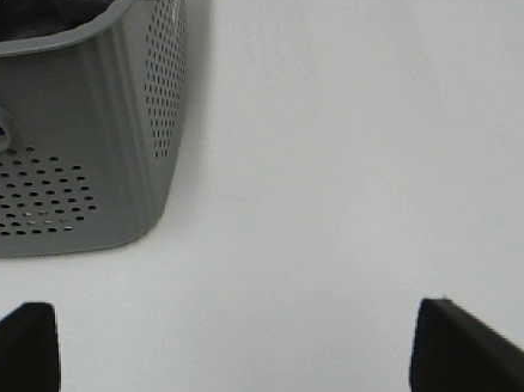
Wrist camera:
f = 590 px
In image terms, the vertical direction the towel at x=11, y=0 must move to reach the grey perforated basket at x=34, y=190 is down.
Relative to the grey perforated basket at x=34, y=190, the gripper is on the right.
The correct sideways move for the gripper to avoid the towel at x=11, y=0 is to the right.
